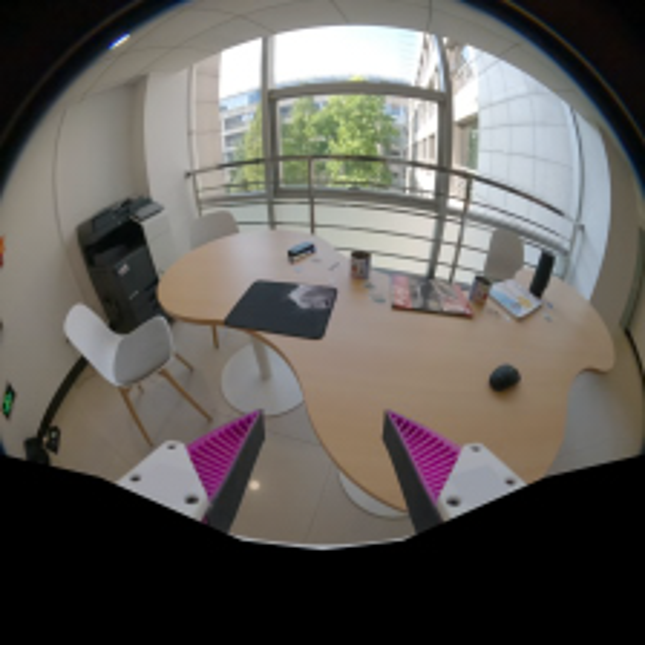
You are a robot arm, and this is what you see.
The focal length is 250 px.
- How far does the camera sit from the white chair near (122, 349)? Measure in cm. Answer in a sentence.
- In camera coordinates, the white chair near (122, 349) has a depth of 101.7 centimeters.
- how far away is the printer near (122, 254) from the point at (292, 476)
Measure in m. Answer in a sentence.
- The Euclidean distance from the point at (292, 476) to the printer near (122, 254) measures 1.815 meters.
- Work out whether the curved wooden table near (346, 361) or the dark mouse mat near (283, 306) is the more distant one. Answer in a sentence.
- When the curved wooden table near (346, 361) and the dark mouse mat near (283, 306) are compared by camera distance, the farther is the dark mouse mat.
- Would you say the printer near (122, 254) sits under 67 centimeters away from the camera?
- nope
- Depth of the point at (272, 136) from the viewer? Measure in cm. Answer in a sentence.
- Looking through the camera, the point at (272, 136) is about 174.2 centimeters away.
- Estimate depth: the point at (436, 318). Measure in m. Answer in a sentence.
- The point at (436, 318) is at a depth of 0.702 meters.
